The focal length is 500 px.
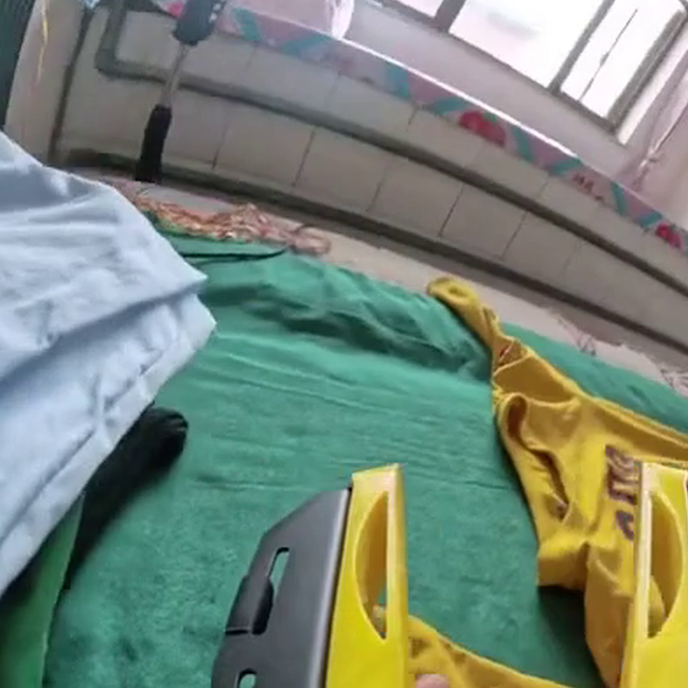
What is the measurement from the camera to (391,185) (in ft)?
4.591

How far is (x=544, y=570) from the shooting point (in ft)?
1.170

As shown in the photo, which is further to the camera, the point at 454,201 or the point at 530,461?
the point at 454,201

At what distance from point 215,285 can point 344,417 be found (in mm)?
256

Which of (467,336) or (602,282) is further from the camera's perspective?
(602,282)

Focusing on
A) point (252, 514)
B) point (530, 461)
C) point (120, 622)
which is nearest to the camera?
point (120, 622)

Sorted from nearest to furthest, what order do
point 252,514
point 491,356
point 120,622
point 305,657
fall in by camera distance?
1. point 305,657
2. point 120,622
3. point 252,514
4. point 491,356

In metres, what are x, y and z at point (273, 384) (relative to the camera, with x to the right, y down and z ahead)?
(-0.071, 0.038, 0.513)

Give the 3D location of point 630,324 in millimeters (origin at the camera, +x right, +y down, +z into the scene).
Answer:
(1079, -120, 1716)

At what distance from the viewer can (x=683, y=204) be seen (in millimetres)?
3279

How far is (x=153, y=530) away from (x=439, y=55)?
3526 millimetres

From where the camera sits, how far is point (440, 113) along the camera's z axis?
4.271 ft

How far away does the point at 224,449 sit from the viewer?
41.5cm

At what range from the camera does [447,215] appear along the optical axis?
1.457 metres

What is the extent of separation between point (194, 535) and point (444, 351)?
452 mm

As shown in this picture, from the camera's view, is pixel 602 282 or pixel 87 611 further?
pixel 602 282

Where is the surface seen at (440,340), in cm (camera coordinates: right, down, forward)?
(13.5, -0.7, 70.5)

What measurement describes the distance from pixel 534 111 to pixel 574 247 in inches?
90.03

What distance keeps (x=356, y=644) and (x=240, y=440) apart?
36.8 cm

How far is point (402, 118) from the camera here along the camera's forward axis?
4.291 feet

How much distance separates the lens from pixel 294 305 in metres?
0.660

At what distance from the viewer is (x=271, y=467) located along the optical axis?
41.0 centimetres

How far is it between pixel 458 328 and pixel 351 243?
31.7 centimetres
